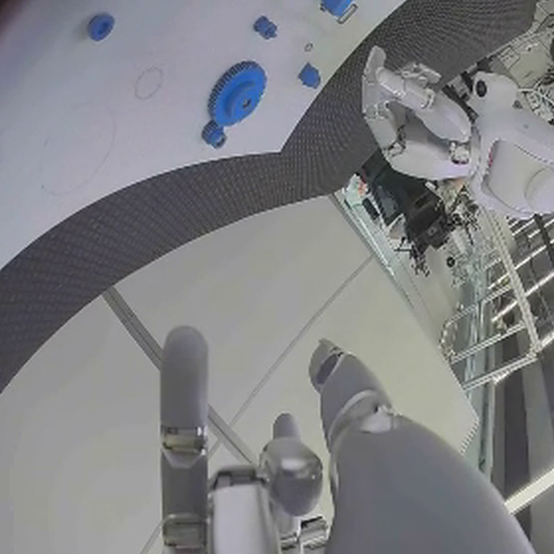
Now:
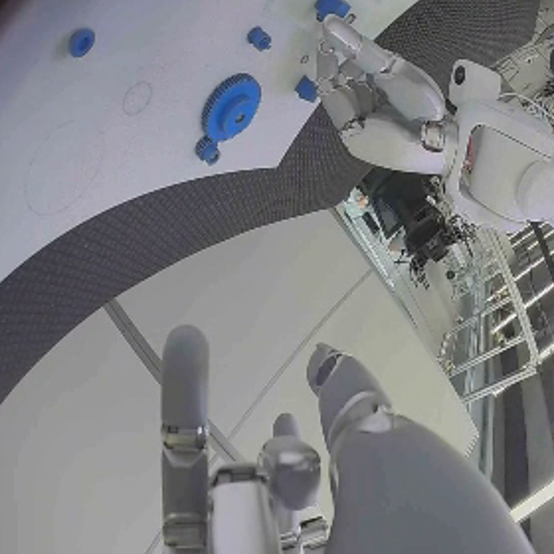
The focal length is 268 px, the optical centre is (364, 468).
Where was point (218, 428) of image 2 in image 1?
[220, 415]
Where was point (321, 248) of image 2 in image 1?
[321, 235]
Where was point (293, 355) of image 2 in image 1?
[294, 341]
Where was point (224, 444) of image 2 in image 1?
[226, 430]
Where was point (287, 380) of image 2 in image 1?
[289, 367]
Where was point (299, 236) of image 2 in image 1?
[299, 223]
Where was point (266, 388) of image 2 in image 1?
[267, 375]
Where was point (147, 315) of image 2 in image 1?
[147, 304]
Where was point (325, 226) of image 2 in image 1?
[325, 213]
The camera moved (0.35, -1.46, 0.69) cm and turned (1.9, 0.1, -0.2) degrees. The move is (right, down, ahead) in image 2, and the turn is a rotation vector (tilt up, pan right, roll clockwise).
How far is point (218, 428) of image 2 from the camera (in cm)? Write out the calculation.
Match in image 1: (220, 415)
Lens distortion: too large to triangulate
Depth by eye ≈ 111.1 cm
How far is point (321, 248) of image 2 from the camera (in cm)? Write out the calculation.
Match in image 1: (321, 235)
Lens distortion: too large to triangulate
Depth by eye ≈ 122.3 cm
